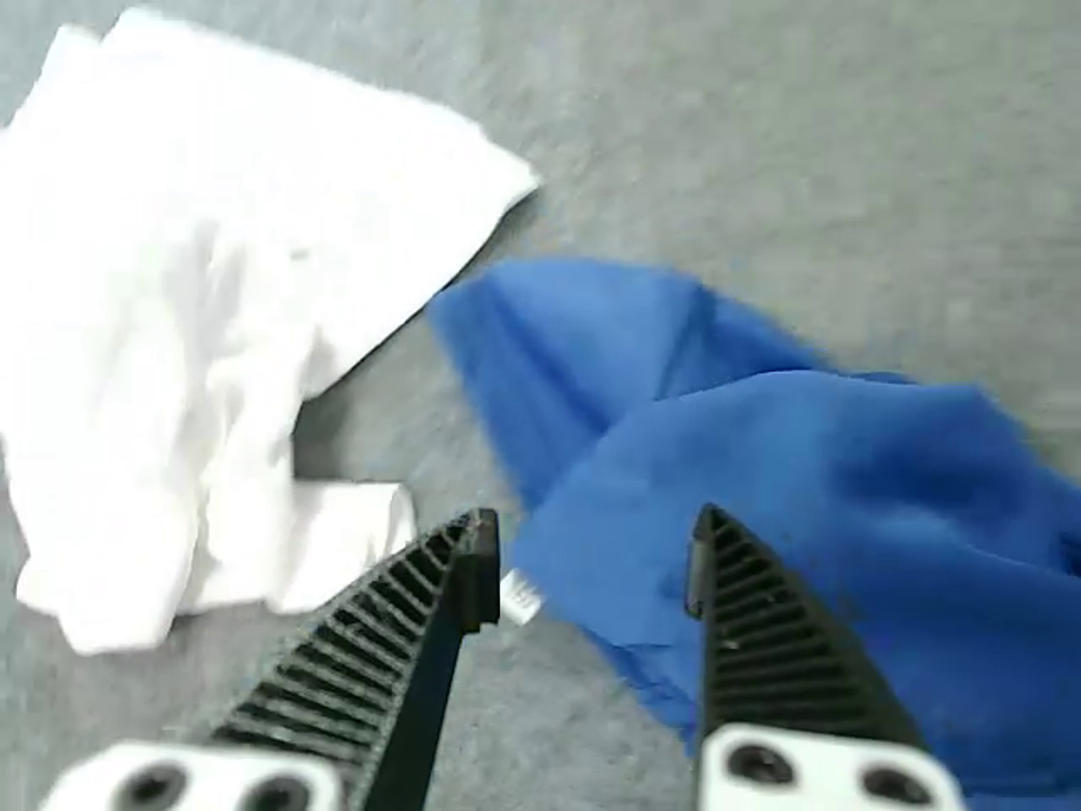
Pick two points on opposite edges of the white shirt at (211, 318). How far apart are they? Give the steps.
True span ~ 23.9 cm
Opposite edges: (94, 653), (302, 63)
Span in pixels = sqrt((302 - 94)**2 + (653 - 63)**2) = 626 px
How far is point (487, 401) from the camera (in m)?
0.278
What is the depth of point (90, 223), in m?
0.246
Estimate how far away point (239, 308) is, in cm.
27.7
